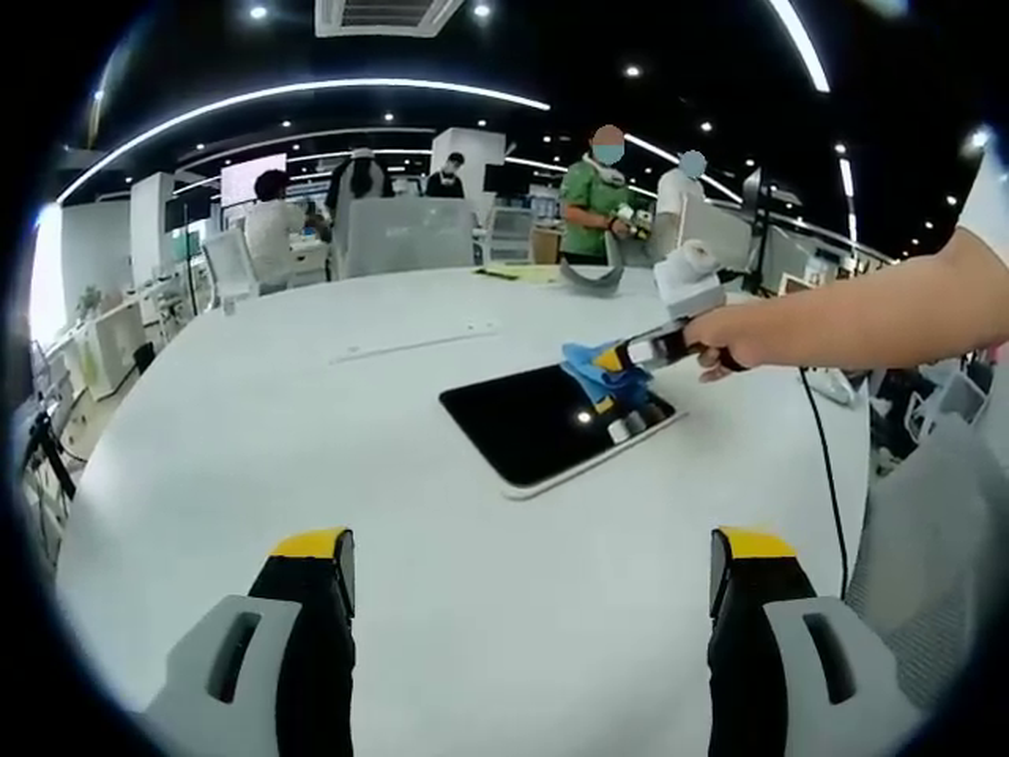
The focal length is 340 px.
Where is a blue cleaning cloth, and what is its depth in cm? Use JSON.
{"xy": [621, 385], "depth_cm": 37.7}
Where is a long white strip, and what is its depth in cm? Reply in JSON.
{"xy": [530, 103], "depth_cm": 368.6}
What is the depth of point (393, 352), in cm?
44.8
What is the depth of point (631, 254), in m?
1.554
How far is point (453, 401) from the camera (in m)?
0.341
